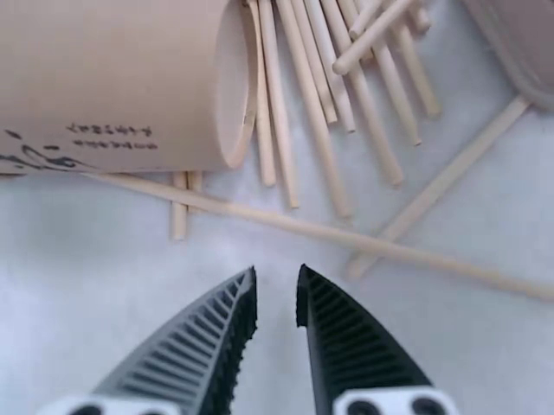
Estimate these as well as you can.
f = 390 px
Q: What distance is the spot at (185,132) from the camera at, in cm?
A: Approx. 11.7 centimetres.
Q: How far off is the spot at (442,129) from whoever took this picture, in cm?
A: Approx. 16.6 centimetres.
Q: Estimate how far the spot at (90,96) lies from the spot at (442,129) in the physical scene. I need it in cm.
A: Approx. 13.5 centimetres.
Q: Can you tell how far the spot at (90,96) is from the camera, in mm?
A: Approx. 106 millimetres.
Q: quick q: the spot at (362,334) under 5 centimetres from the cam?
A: No.
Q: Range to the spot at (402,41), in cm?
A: Approx. 16.5 centimetres.
